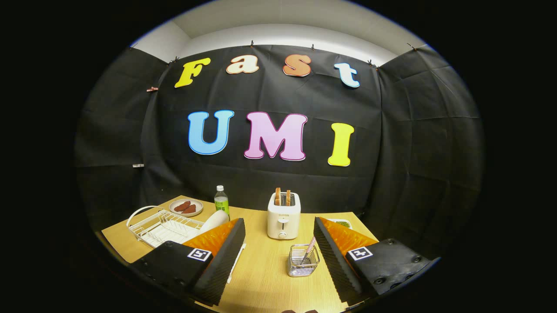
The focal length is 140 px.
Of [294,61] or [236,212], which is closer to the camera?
[236,212]

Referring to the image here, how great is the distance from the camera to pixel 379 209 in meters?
0.773

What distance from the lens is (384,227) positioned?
0.676 m

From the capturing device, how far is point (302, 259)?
329 mm

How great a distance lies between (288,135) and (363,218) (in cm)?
89.9

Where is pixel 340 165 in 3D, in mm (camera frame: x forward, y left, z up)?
(841, -367, -22)

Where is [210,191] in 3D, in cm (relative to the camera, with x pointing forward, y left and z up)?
(81.9, 46.2, -21.5)

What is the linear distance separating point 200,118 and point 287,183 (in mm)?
718

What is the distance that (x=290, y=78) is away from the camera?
0.773 metres

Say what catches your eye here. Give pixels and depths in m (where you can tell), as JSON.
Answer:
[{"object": "plate", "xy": [214, 220]}, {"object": "wooden table", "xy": [260, 278]}, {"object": "white dish rack", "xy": [161, 225]}, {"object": "white toaster", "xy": [284, 215], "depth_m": 0.461}, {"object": "bottle", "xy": [222, 201], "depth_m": 0.542}, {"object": "thin striped handle", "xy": [310, 247], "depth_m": 0.321}]

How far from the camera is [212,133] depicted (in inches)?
30.55

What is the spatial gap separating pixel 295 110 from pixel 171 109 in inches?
35.38

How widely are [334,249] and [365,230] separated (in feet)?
2.041

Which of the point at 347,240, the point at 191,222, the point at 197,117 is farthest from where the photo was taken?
the point at 197,117

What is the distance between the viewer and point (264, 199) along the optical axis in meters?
0.832

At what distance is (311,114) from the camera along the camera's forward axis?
802mm

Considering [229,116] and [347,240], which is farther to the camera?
[229,116]

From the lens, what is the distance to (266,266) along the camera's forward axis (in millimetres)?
331
